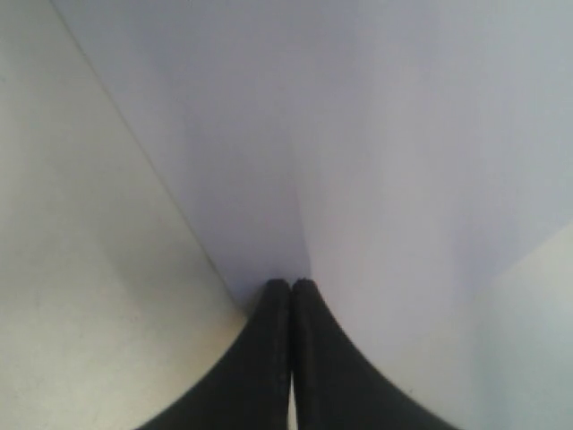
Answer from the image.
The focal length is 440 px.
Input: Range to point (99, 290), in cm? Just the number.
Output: 10.1
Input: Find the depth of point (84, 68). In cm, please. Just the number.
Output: 8.6
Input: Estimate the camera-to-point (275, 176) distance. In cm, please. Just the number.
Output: 11.1
